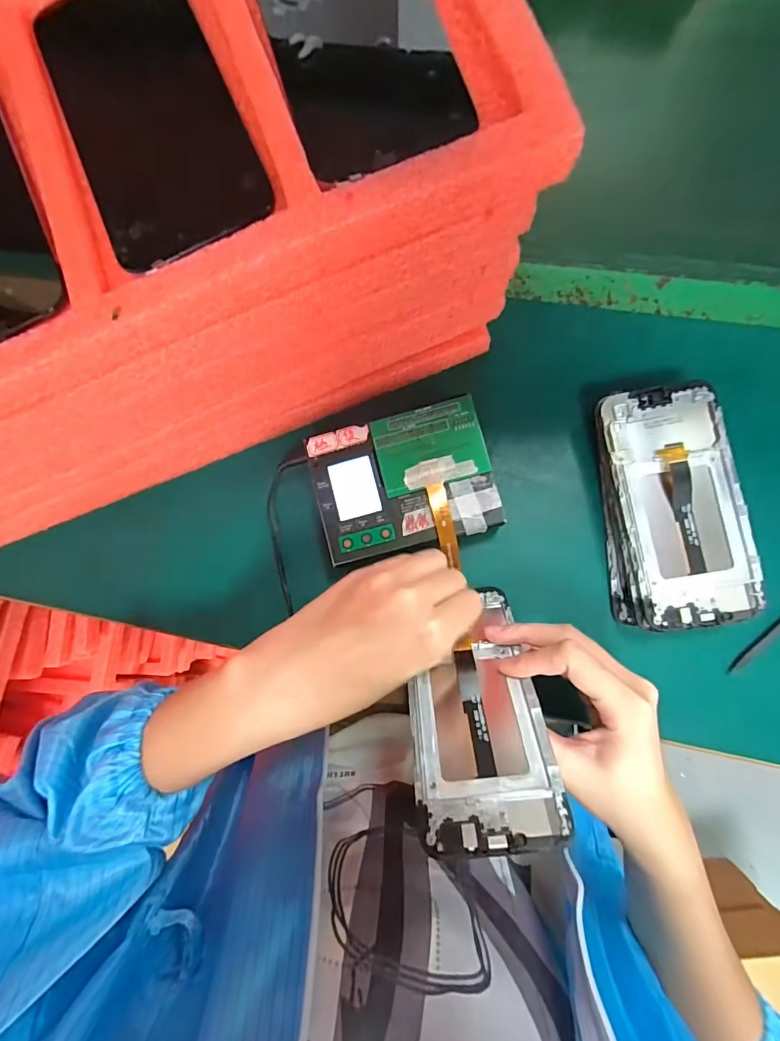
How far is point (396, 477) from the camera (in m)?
0.308
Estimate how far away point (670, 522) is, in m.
0.288
